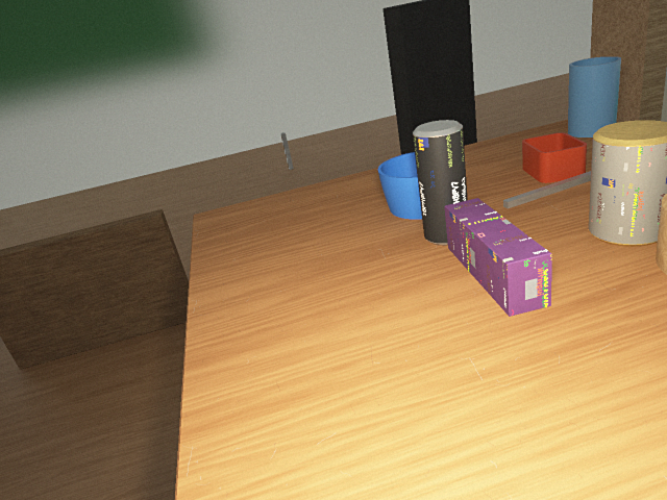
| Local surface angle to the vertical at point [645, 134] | 89 deg |
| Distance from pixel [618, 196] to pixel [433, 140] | 0.187 m |
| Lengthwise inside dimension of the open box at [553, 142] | 0.073 m |
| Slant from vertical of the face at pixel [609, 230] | 0 deg |
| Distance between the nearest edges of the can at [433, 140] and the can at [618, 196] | 0.124 m |
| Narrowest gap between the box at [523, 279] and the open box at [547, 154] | 0.187 m |
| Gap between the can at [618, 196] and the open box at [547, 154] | 0.134 m |
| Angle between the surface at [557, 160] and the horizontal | 90 deg |
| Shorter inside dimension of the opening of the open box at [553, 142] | 0.057 m |
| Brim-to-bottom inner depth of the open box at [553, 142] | 0.039 m |
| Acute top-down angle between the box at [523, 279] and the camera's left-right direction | 81 deg |
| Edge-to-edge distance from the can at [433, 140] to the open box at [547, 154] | 0.168 m |
